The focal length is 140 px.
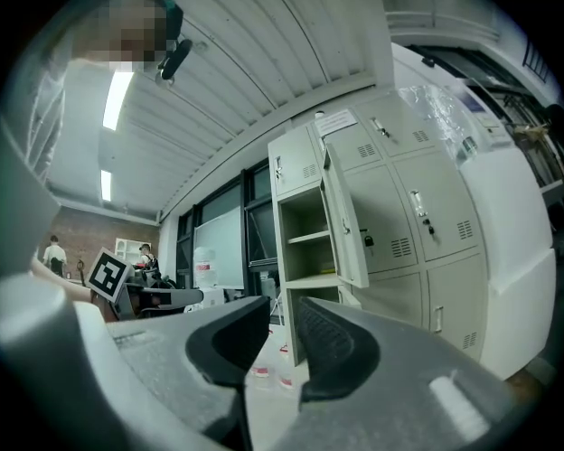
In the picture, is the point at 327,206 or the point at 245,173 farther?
the point at 245,173

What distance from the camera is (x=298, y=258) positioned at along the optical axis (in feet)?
2.629

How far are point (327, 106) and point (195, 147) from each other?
79.54 inches

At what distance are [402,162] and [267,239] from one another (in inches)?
62.64

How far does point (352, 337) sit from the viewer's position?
4.8 cm

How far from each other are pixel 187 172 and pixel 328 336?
10.389 ft

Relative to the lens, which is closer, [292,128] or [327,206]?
[327,206]

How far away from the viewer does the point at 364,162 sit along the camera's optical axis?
534 millimetres

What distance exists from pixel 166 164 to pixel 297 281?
2.913 m

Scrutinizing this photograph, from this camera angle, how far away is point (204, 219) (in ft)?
9.113

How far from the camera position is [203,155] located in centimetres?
206.7

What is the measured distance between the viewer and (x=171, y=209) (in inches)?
118.22

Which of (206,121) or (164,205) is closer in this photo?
(206,121)

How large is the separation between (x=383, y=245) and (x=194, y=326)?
582 millimetres

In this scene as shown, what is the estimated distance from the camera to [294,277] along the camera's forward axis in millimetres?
695

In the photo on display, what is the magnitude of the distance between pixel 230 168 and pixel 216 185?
0.582m

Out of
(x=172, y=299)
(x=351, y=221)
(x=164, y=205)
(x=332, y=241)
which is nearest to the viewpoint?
(x=172, y=299)

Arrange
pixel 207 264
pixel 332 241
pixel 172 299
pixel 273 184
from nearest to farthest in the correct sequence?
pixel 172 299 < pixel 332 241 < pixel 273 184 < pixel 207 264

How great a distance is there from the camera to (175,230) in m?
3.153

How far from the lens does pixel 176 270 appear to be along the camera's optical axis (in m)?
2.901

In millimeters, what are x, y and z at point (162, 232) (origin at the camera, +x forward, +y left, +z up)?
(3304, 3551, -195)

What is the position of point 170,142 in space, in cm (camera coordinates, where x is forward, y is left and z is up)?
(157.3, 171.0, 128.3)

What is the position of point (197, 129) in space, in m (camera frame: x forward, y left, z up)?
(1.557, 1.213, 1.380)
